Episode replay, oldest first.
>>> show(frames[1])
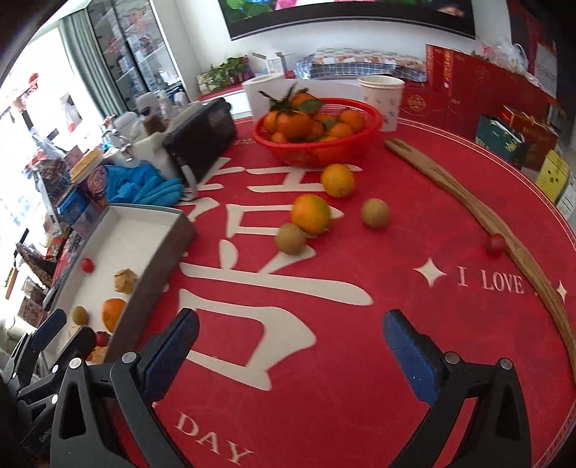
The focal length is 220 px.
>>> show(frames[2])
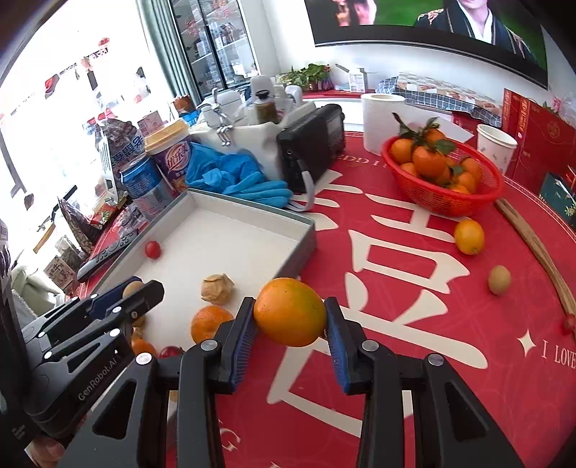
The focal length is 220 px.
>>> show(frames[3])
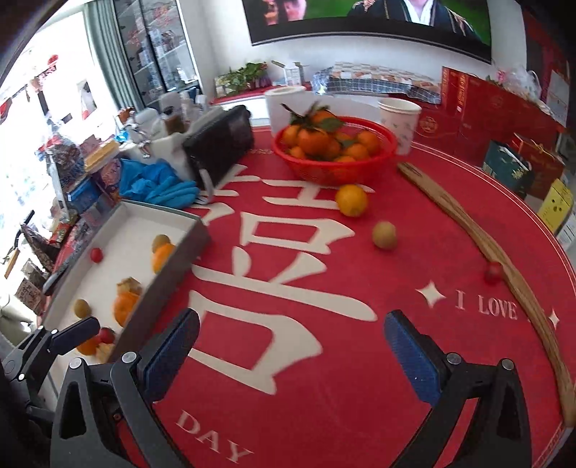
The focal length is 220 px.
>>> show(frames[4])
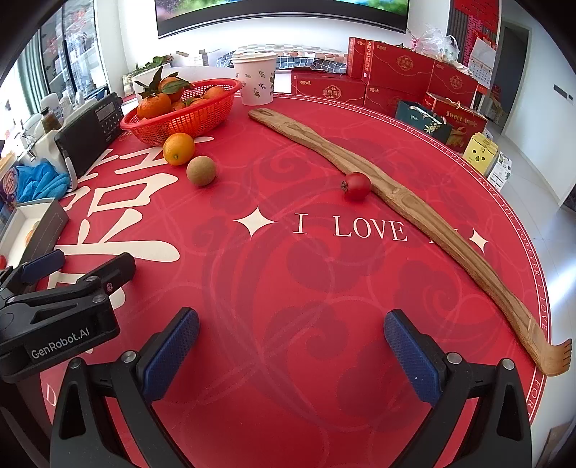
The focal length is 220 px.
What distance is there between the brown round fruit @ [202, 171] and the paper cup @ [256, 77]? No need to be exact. approx. 20 centimeters
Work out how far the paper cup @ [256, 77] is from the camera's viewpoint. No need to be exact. approx. 25 centimeters
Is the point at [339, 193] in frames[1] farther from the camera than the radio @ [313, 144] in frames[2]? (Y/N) N
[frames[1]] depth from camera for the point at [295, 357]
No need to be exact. approx. 14 centimeters
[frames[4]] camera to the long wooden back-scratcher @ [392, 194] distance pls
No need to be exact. approx. 16 centimeters
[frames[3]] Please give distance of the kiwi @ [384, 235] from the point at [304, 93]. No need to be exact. approx. 28 centimeters
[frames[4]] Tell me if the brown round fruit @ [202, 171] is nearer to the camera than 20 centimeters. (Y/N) Y
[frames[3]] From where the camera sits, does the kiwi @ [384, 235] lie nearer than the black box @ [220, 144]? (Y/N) Y
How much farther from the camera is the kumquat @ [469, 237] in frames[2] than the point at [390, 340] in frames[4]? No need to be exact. 6 centimeters
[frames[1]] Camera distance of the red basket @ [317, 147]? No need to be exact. approx. 20 centimeters
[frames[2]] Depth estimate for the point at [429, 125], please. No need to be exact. approx. 20 centimeters
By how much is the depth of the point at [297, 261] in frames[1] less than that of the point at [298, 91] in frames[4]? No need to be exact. 84 centimeters
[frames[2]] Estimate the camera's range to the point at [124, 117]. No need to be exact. approx. 207 centimeters
